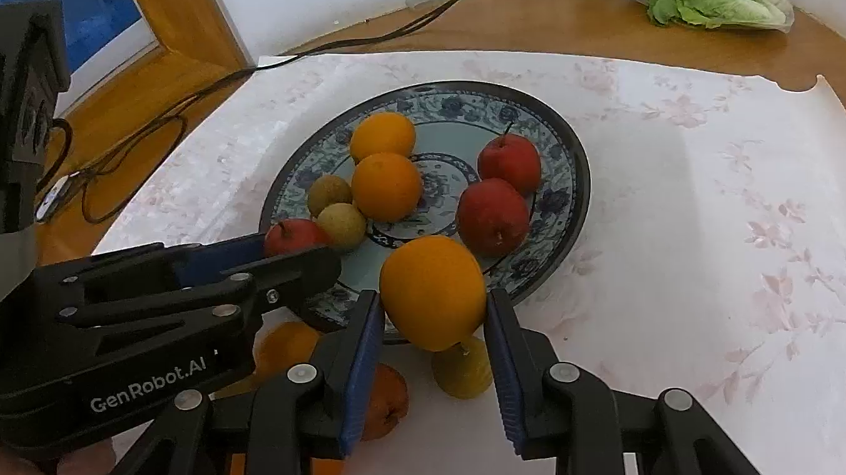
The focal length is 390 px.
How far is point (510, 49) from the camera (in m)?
0.32
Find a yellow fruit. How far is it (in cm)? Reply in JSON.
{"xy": [433, 290], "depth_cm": 10.7}
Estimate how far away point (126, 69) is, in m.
0.39
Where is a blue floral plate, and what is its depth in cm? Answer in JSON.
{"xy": [457, 115], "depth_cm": 24.2}
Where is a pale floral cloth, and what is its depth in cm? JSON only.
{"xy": [735, 265], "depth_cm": 13.6}
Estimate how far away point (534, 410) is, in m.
0.07
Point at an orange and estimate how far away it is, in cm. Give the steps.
Position in the image: (384, 180)
Opposite edges: (351, 187), (422, 187)
Size in the image = 422 - 351 = 71 px
True size ≈ 3.5 cm
Depth = focal length · true size / size in the image = 390 · 3.5 / 71 = 19.2 cm
